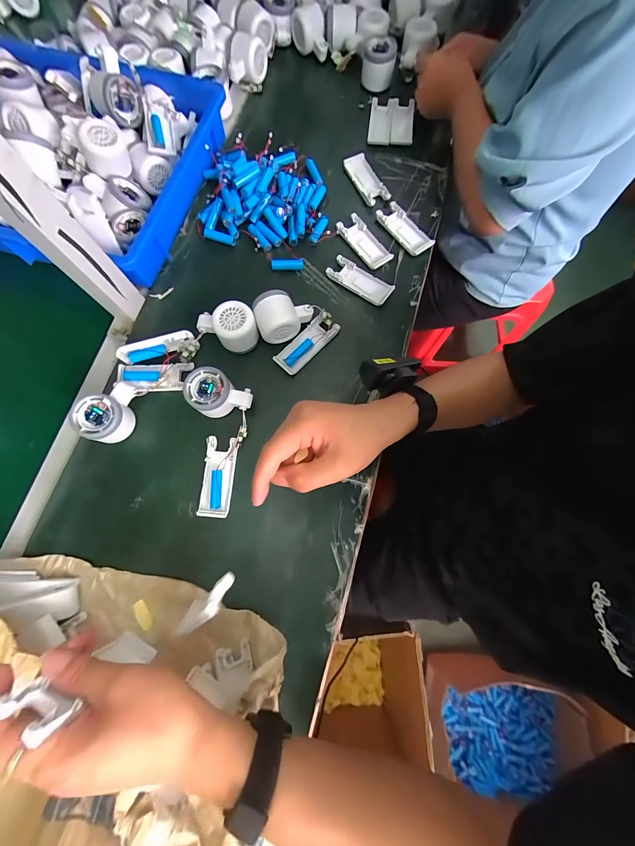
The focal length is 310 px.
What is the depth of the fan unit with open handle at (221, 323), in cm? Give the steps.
Edges: (115, 351), (259, 336)
Real size ≈ 20.5 cm
Size in the image = √((259 - 115)² + (351 - 336)²) = 145 px
Depth = focal length · real size / size in the image = 310 · 20.5 / 145 = 43.8 cm
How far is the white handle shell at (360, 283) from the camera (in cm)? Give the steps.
Edges: (327, 267), (386, 301)
Real size ≈ 10.4 cm
Size in the image = √((386 - 327)² + (301 - 267)²) = 68 px
Depth = focal length · real size / size in the image = 310 · 10.4 / 68 = 47.4 cm
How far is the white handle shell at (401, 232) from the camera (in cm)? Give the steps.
Edges: (378, 209), (421, 253)
Real size ≈ 9.8 cm
Size in the image = √((421 - 378)² + (253 - 209)²) = 62 px
Depth = focal length · real size / size in the image = 310 · 9.8 / 62 = 49.0 cm
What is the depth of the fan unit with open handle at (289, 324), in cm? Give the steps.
Edges: (259, 295), (316, 354)
Real size ≈ 11.7 cm
Size in the image = √((316 - 259)² + (354 - 295)²) = 82 px
Depth = focal length · real size / size in the image = 310 · 11.7 / 82 = 44.2 cm
